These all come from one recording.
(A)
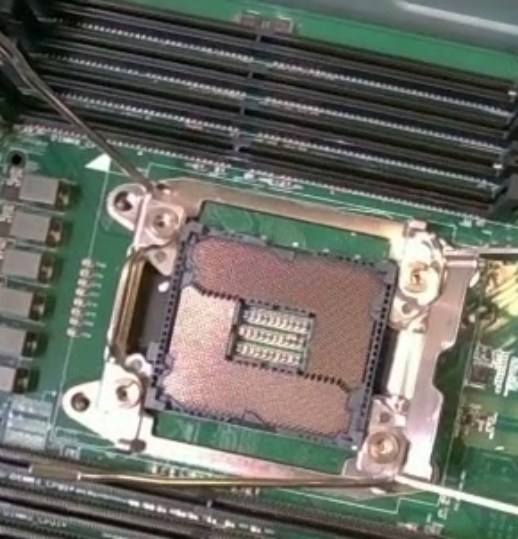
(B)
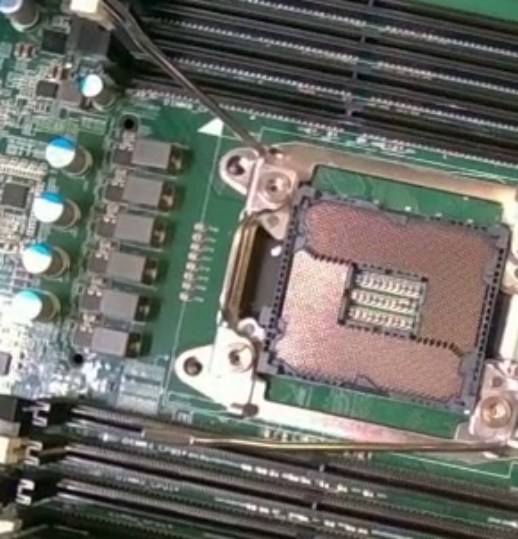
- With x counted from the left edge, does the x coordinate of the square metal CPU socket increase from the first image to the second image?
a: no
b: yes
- b
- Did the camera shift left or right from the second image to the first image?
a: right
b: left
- a
